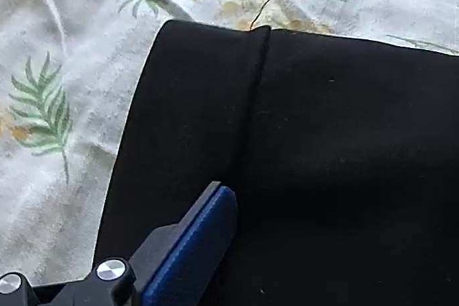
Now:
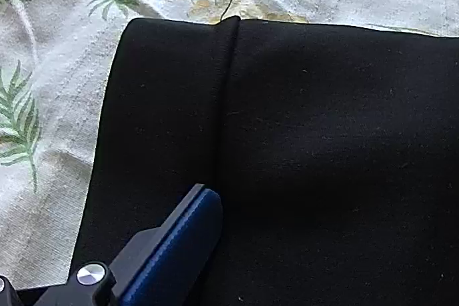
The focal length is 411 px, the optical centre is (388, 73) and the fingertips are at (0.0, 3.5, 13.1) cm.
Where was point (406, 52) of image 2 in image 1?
[422, 69]
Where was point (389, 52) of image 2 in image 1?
[406, 68]
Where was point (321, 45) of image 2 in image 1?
[345, 58]
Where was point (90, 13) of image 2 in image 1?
[120, 9]
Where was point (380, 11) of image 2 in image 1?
[398, 22]
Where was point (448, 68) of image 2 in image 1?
[458, 86]
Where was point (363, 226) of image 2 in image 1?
[379, 229]
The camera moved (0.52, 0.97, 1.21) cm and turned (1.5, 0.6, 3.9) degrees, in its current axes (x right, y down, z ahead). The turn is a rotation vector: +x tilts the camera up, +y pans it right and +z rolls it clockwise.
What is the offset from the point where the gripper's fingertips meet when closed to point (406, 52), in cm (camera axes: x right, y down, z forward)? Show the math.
Same point in image 1: (422, 69)
Lens distortion: small
With the camera's turn undone = (422, 69) rotated by (-1.5, -0.6, -3.9) degrees = (418, 78)
Disparity in y = 78 - 52 = 26 px
Pixels from centre = 78 - 73 = 5 px
Depth = (focal length * move down - pixels from centre * move ahead) / disparity = (411 * 0.97 - 5 * 1.21) / 26 = (398.67 - 6.05) / 26 = 392.62 / 26 = 15.1 cm
Right of the camera = (x - centre x) * depth / focal length = (406 - 388) * 15.1 / 411 = 0.7 cm
Down from the camera = (y - centre y) * depth / focal length = (52 - 73) * 15.1 / 411 = -0.8 cm
Offset = (right, down, depth) - fingertips = (0.7, -0.8, 15.1) - (0.0, 3.5, 13.1) = (0.7, -4.3, 2.0) cm
Would closing now pinch that exact spot? no
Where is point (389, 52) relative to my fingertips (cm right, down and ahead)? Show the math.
Same point in image 1: (406, 68)
Lens distortion: small
With the camera's turn undone = (406, 68) rotated by (-1.5, -0.6, -3.9) degrees = (402, 78)
Disparity in y = 78 - 52 = 26 px
Pixels from centre = 78 - 73 = 5 px
Depth = (focal length * move down - pixels from centre * move ahead) / disparity = (411 * 0.97 - 5 * 1.21) / 26 = (398.67 - 6.05) / 26 = 392.62 / 26 = 15.1 cm
Right of the camera = (x - centre x) * depth / focal length = (389 - 388) * 15.1 / 411 = 0.0 cm
Down from the camera = (y - centre y) * depth / focal length = (52 - 73) * 15.1 / 411 = -0.8 cm
Offset = (right, down, depth) - fingertips = (0.0, -0.8, 15.1) - (0.0, 3.5, 13.1) = (0.0, -4.3, 2.0) cm
Would closing now pinch that exact spot? no
